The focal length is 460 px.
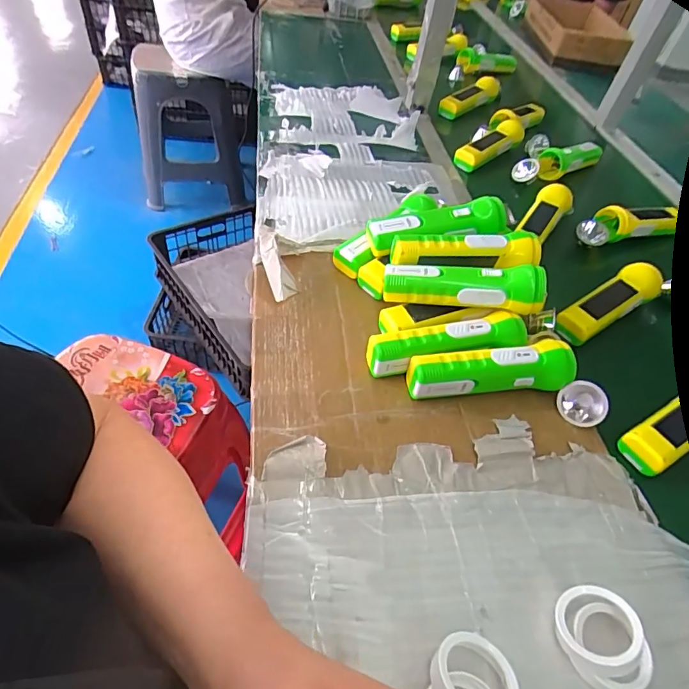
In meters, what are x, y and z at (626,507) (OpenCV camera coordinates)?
(0.232, 0.134, 0.379)

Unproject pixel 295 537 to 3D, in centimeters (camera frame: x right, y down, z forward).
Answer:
(-3.7, 14.4, 34.4)

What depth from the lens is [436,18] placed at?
2.437 ft

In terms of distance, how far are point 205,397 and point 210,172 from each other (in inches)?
46.29

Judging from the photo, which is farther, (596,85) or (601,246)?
(596,85)

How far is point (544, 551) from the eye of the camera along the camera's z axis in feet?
1.157

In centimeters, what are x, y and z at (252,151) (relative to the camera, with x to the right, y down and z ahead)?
(-35.1, -74.0, 175.9)

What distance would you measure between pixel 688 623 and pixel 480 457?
0.175 meters

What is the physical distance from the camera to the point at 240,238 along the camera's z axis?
139.3 cm

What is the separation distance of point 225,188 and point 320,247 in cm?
125.8

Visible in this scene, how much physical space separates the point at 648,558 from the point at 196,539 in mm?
332

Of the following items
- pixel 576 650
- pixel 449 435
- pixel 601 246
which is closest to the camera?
pixel 576 650

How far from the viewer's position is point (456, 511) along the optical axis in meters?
0.371

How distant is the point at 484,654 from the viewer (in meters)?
0.299

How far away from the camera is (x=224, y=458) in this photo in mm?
749

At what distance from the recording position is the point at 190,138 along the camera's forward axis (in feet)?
5.813

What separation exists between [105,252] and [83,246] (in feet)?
0.336

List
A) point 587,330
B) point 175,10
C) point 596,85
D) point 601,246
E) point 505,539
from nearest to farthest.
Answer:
point 505,539, point 587,330, point 601,246, point 596,85, point 175,10

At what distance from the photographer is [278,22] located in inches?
35.28

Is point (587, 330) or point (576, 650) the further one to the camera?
point (587, 330)

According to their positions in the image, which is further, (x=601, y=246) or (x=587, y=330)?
(x=601, y=246)

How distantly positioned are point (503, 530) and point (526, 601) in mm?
50

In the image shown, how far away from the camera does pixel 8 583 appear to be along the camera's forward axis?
170 mm
